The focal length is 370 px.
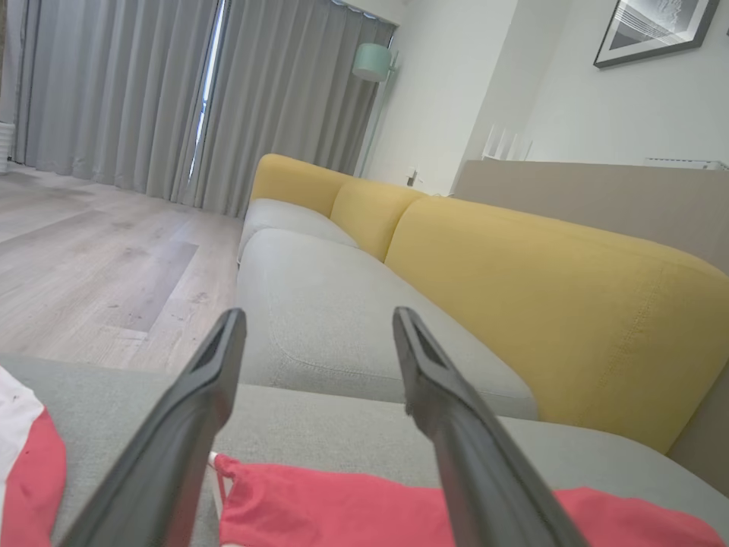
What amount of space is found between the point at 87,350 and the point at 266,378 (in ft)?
2.168

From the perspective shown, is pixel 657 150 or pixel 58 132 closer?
pixel 657 150

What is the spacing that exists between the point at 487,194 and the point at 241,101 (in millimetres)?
2476

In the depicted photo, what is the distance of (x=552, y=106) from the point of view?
1.842 metres

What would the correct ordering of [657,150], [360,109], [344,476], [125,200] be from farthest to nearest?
1. [360,109]
2. [125,200]
3. [657,150]
4. [344,476]

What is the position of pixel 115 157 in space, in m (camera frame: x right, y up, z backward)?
(-2.150, 1.013, -2.982)

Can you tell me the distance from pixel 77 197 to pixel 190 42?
1609 mm

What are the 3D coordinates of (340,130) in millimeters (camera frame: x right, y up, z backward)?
(-228, 1332, -3511)

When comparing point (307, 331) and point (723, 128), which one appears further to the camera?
point (723, 128)

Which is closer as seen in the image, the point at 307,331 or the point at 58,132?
the point at 307,331

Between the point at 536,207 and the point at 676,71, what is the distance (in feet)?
2.043

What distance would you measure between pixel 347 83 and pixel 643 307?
3.308 m

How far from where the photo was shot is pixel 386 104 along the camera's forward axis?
3215 millimetres

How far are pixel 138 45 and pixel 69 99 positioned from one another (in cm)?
72.0

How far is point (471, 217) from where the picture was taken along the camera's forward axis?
48.73 inches

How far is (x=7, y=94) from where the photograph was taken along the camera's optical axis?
2.476 meters

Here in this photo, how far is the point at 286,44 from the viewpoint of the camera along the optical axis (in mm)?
3177

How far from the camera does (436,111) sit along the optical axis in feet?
7.531

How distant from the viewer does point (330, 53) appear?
3306mm

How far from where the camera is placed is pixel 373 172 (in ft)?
10.243

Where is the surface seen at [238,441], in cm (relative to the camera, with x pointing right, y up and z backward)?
(-10.7, -14.3, -29.8)

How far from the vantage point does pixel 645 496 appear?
43.8 cm

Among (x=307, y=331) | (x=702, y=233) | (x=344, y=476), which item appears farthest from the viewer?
(x=702, y=233)
